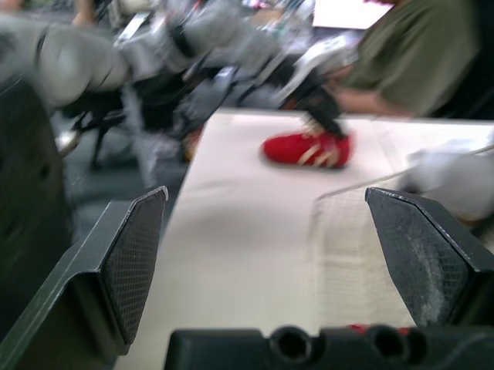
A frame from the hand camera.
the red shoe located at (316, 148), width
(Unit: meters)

It measures about 0.06 meters.

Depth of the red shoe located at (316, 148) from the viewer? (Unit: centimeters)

Roughly 49 centimeters from the viewpoint.

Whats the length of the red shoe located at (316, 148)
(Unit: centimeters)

Around 15 centimeters, longest side.

